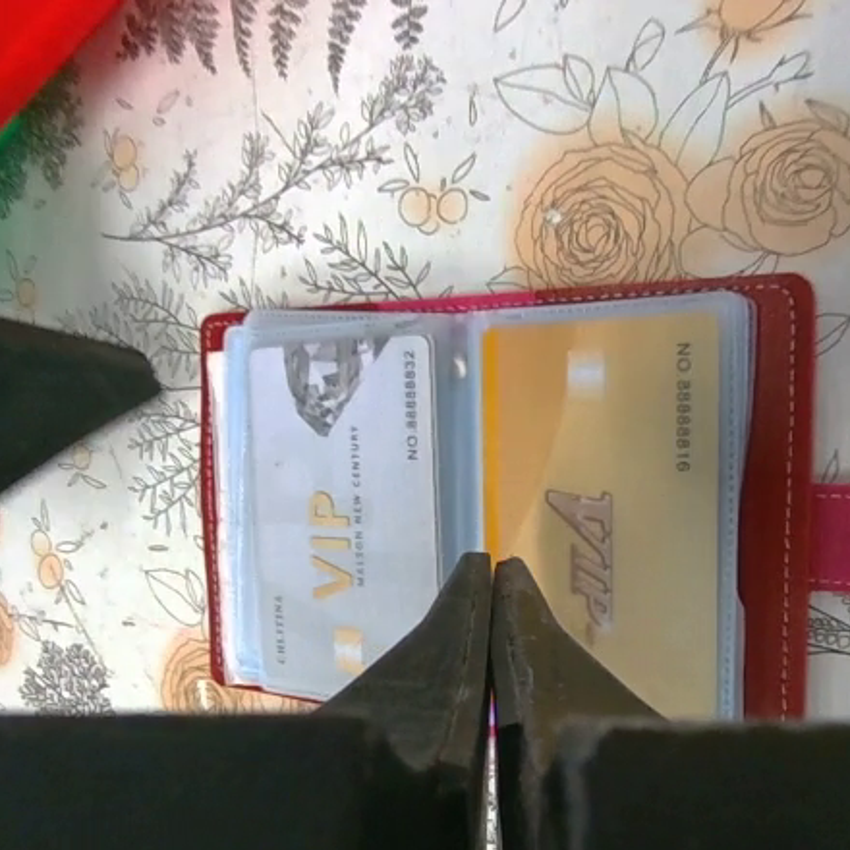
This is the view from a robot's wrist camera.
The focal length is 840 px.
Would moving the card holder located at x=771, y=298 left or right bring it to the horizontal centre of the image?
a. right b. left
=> b.
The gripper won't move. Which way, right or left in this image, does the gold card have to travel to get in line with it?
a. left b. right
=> a.
